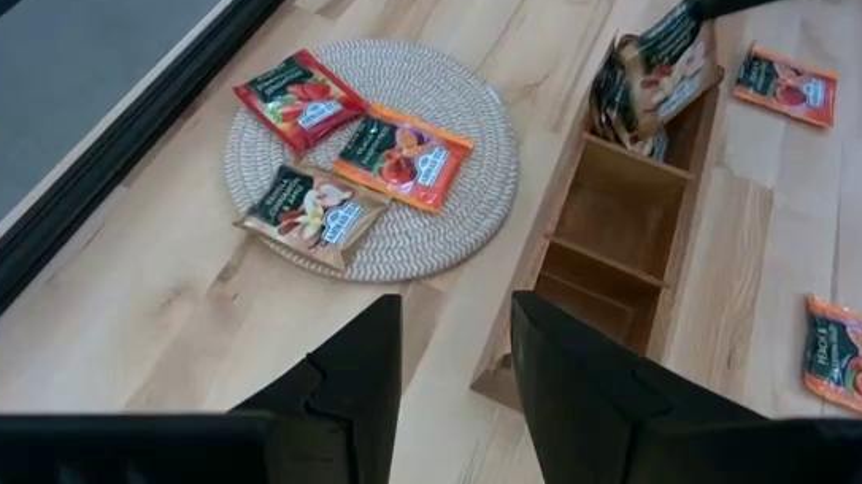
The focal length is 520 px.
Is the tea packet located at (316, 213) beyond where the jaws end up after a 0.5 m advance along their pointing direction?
no
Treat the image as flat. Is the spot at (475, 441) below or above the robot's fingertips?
below
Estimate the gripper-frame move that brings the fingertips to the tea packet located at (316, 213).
7.0 cm to the left; 4.3 cm down; 20.3 cm forward
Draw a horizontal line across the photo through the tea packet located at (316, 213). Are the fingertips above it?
no
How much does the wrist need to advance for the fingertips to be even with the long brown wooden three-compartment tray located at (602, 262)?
15.8 cm
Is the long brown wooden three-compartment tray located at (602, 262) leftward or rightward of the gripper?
right
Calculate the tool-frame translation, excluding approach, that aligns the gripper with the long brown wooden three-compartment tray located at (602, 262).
9.1 cm to the right; 5.6 cm down
